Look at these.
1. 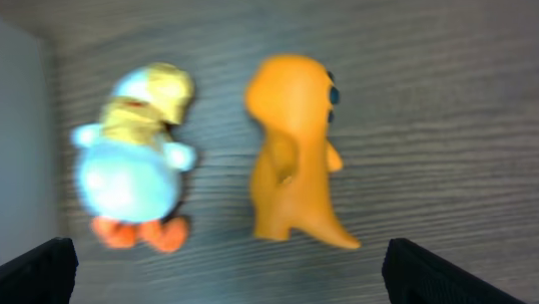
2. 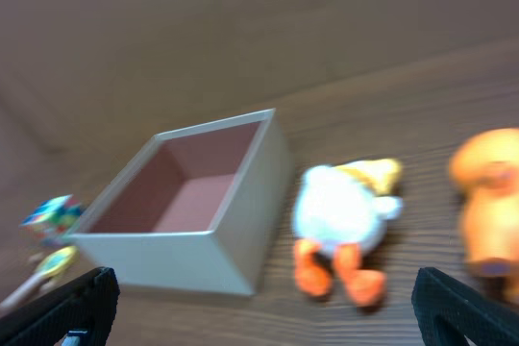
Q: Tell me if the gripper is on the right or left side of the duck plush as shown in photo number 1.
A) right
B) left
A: A)
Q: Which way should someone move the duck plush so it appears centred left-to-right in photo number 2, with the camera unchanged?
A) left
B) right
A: A)
